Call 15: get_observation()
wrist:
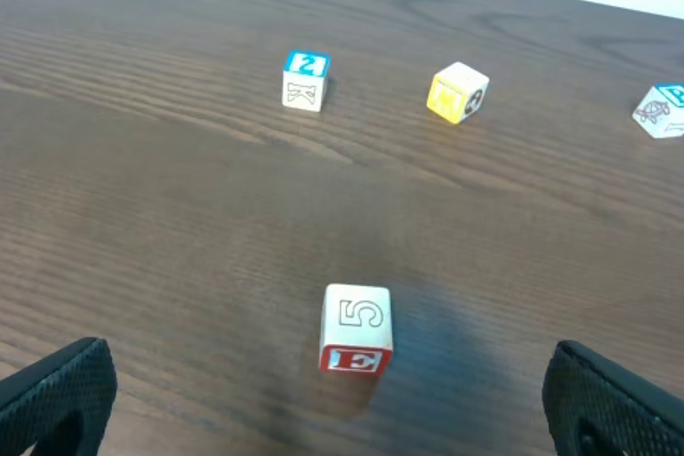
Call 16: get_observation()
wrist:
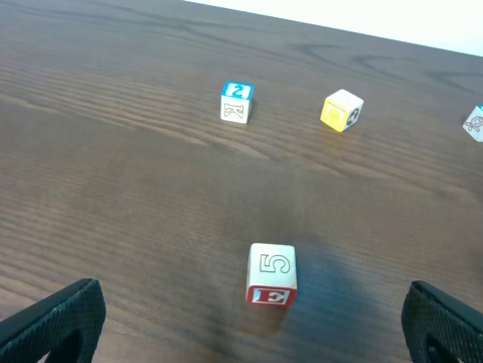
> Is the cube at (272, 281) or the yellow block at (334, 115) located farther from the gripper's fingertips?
The yellow block
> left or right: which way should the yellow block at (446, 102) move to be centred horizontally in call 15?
Left
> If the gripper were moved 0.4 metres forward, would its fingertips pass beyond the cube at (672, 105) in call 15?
Yes
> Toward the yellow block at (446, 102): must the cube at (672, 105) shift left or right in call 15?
Left
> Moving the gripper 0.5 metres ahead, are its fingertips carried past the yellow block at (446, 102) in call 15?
Yes
